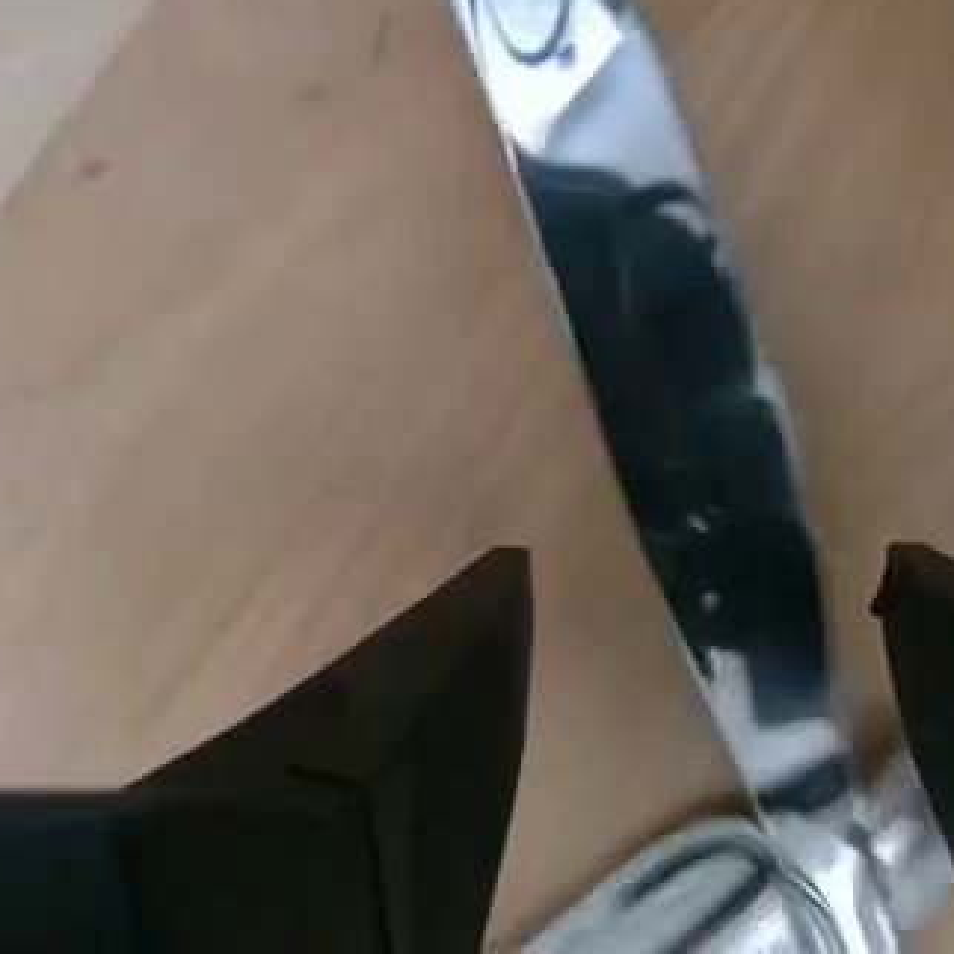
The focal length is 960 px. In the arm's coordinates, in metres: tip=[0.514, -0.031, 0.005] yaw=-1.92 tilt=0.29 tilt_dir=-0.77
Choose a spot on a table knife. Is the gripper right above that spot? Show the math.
Table knife: at (662, 395)
Going straight down, the gripper lands at: (709, 594)
Gap right in the image ~ -0.006 m
Gap up in the image ~ 0.023 m
Image right, in the arm's axes = (cos(yaw), sin(yaw)) = (cos(-1.92), sin(-1.92)) = (-0.342, -0.940)
Image up, in the arm's axes = (-sin(yaw), cos(yaw)) = (0.940, -0.342)
Move = gap right * image right + gap up * image up = -0.006 * (-0.342, -0.940) + 0.023 * (0.940, -0.342) = (0.024, -0.002) m
Goal = tip + move = (0.514, -0.031) + (0.024, -0.002) = (0.538, -0.033) m
Distance to move = sqrt(0.024**2 + (-0.002)**2) = 0.024 m
Lined up (within 0.02 m)? 0.024 >= 0.02, so no
